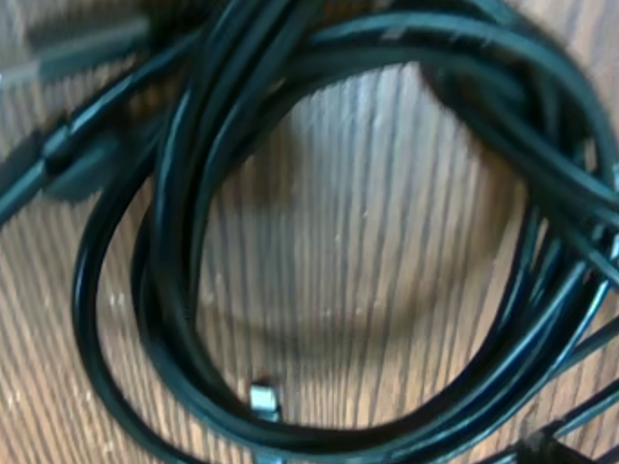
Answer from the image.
> How far does the spot at pixel [448, 150] sit from the spot at pixel [260, 369]? Measure in centimeters.
I'd say 7.9 cm.
> What's the distance from my viewpoint to the spot at pixel [448, 150]? Measure in centimeters.
Its depth is about 15.2 cm.
> How far are the spot at pixel [116, 210] and the spot at pixel [397, 448] from each other? Measure in centimeters.
That's roughly 9.1 cm.
> What is the depth value of the spot at pixel [397, 448]? Measure in centimeters.
Estimated at 14.9 cm.
> Based on this photo, what's the distance between the spot at pixel [44, 87] and the spot at pixel [369, 287]? Measure in centimeters.
Straight line: 9.8 cm.
